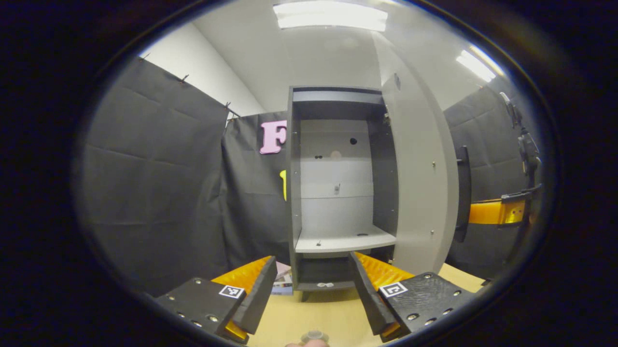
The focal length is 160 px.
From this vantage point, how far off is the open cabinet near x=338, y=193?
29.5 in
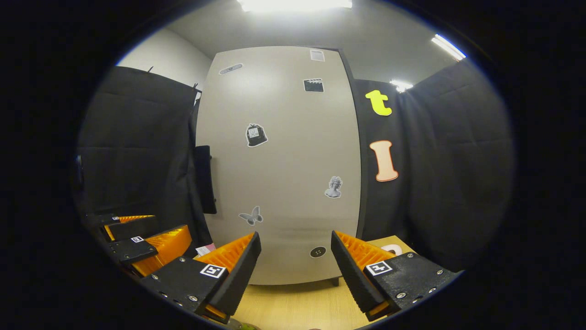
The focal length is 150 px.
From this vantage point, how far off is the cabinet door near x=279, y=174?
10.8 in
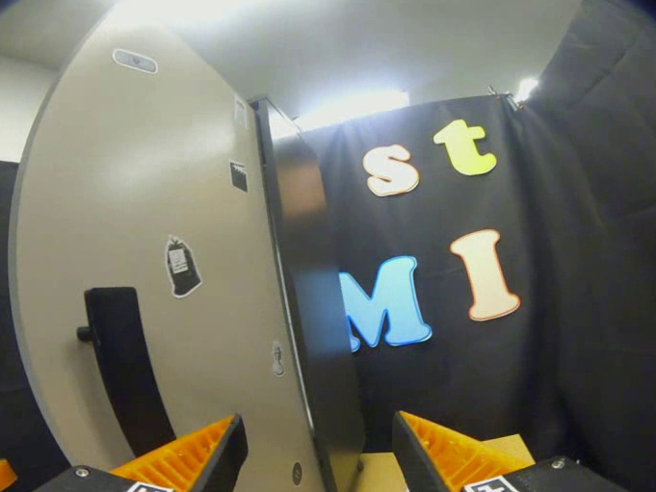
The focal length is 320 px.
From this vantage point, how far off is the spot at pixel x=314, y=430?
14.5 in
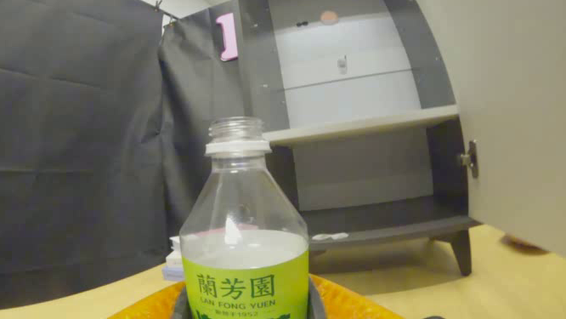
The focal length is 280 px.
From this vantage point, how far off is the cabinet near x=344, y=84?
27.8 in
